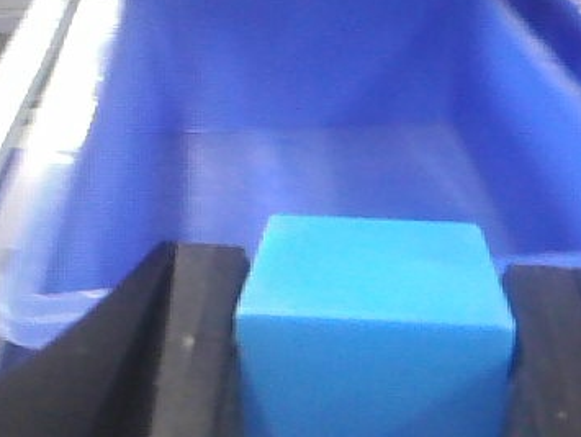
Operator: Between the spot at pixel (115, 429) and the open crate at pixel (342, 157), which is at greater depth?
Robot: The open crate at pixel (342, 157) lies farther out.
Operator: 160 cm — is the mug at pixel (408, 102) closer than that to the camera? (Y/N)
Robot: There isn't a mug in this view.
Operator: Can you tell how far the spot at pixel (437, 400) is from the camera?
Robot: I'd estimate 10.6 cm.
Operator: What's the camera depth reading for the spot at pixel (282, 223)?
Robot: Depth: 13.0 cm.
